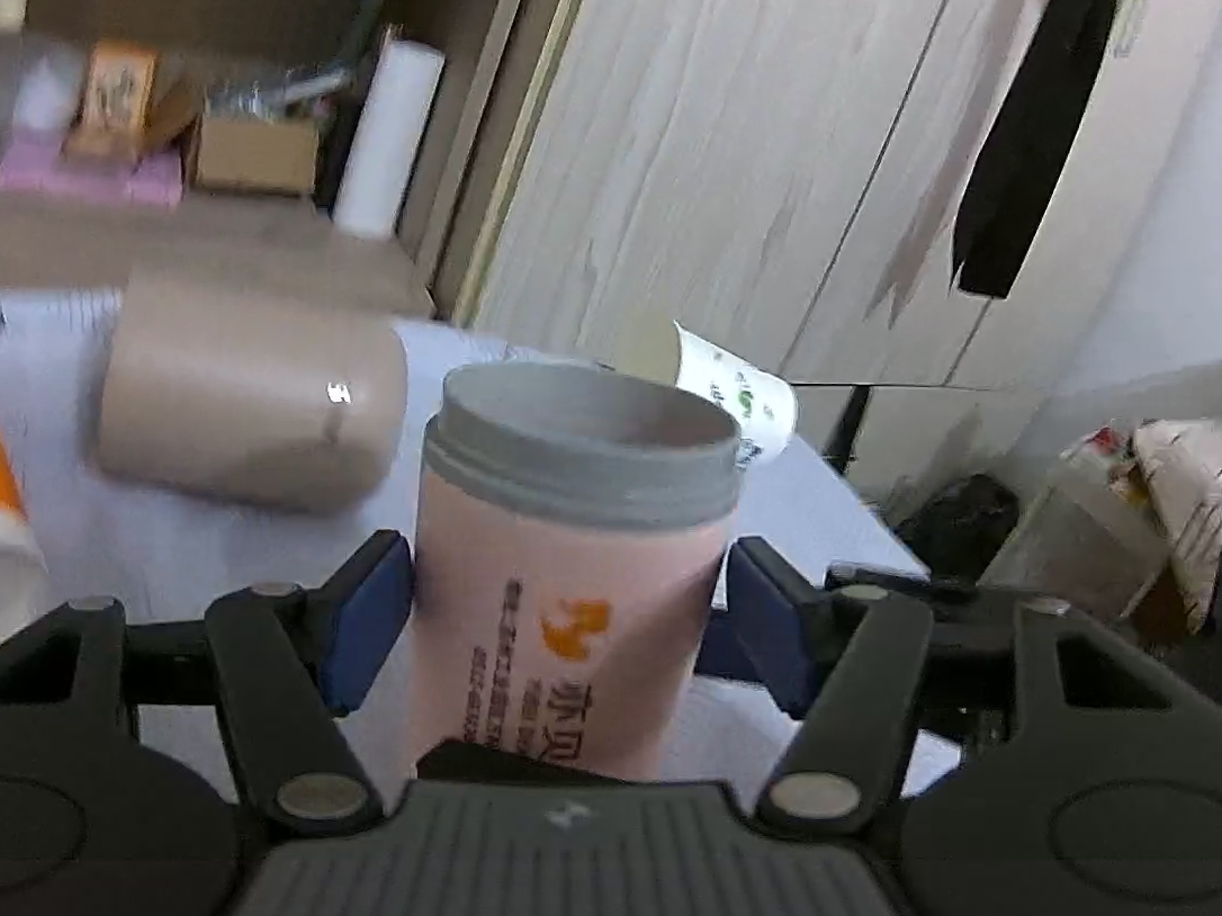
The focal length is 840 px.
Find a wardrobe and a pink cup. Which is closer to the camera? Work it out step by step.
Wardrobe: at (755, 116), depth ≈ 70.7 cm
Pink cup: at (581, 497), depth ≈ 12.0 cm
Depths: 12.0 < 70.7
Closer to the camera: pink cup
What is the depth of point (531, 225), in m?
0.68
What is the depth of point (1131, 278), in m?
1.17
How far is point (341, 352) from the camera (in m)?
0.28
